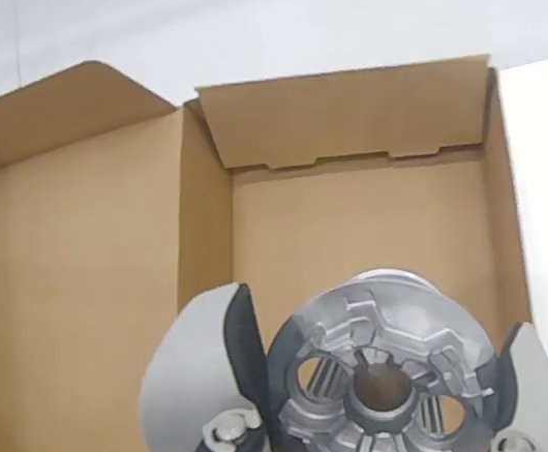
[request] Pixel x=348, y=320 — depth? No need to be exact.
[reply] 11 centimetres
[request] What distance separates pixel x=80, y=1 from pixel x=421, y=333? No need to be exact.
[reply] 141 centimetres
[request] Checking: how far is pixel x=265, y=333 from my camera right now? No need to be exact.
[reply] 37 centimetres
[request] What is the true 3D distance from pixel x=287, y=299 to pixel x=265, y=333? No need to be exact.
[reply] 3 centimetres
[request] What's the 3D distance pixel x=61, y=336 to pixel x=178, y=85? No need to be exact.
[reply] 88 centimetres
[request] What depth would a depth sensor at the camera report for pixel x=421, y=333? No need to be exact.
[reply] 11 centimetres
